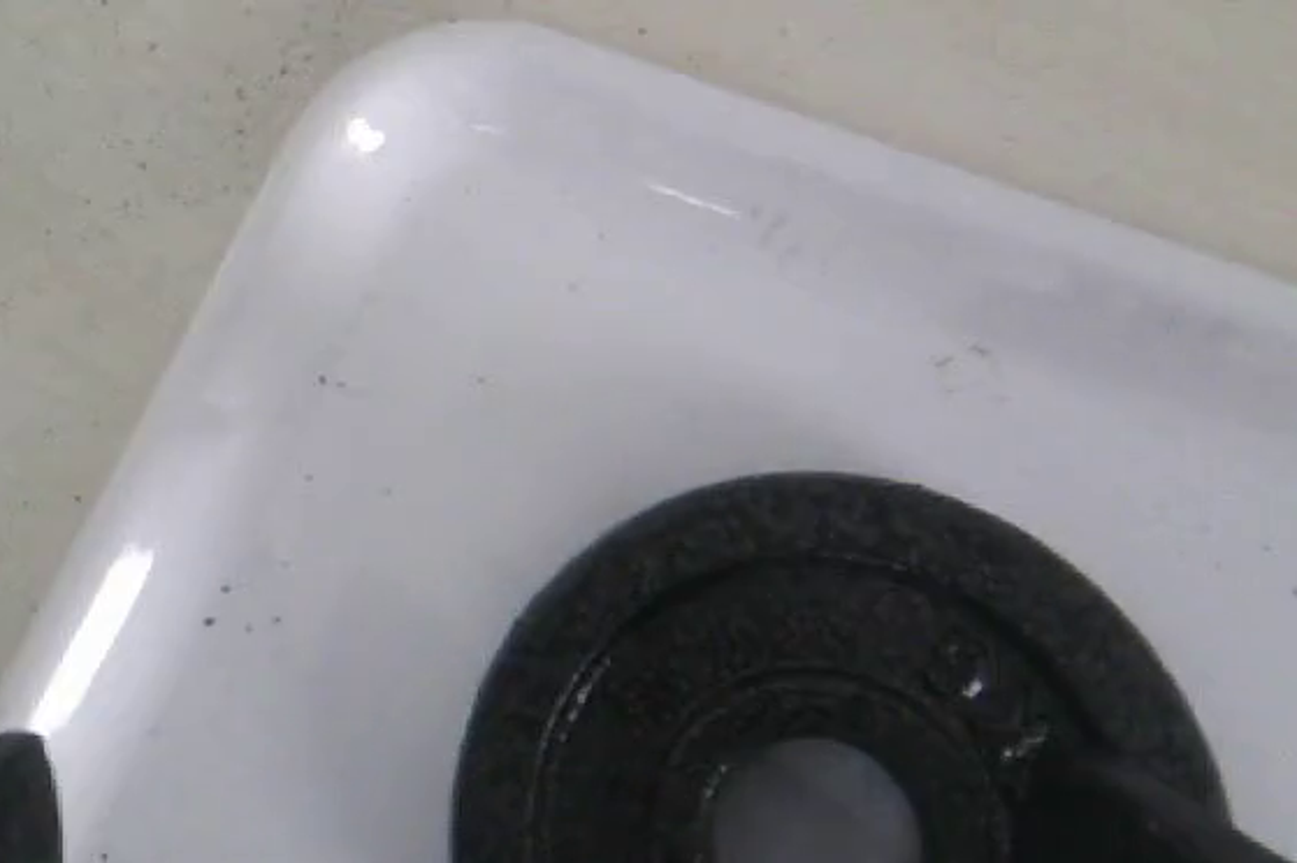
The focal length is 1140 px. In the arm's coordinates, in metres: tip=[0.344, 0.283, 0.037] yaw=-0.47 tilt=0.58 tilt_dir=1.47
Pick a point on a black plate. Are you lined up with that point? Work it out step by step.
Black plate: at (602, 769)
Where the gripper would land: (581, 796)
Offset right in the picture ≈ 0.003 m
Offset up in the picture ≈ 0.004 m
Picture right, in the arm's axes = (cos(yaw), sin(yaw)) = (cos(-0.47), sin(-0.47)) = (0.892, -0.453)
Picture up, in the arm's axes = (-sin(yaw), cos(yaw)) = (0.453, 0.892)
Move = offset right × picture right + offset up × picture up = 0.003 × (0.892, -0.453) + 0.004 × (0.453, 0.892) = (0.004, 0.002) m
New position = tip + move = (0.344, 0.283) + (0.004, 0.002) = (0.348, 0.285) m
Distance to move = √(0.004² + 0.002²) = 0.004 m
Lined up (within 0.02 m)? 0.004 < 0.02, so yes
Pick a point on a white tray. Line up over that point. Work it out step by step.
White tray: at (511, 349)
Where the gripper would land: (581, 796)
Offset right in the picture ≈ -0.014 m
Offset up in the picture ≈ 0.063 m
Picture right, in the arm's axes = (cos(yaw), sin(yaw)) = (cos(-0.47), sin(-0.47)) = (0.892, -0.453)
Picture up, in the arm's axes = (-sin(yaw), cos(yaw)) = (0.453, 0.892)
Move = offset right × picture right + offset up × picture up = -0.014 × (0.892, -0.453) + 0.063 × (0.453, 0.892) = (0.016, 0.063) m
New position = tip + move = (0.344, 0.283) + (0.016, 0.063) = (0.360, 0.346) m
Distance to move = √(0.016² + 0.063²) = 0.065 m
Already lined up (within 0.02 m)? 0.065 ≥ 0.02, so no
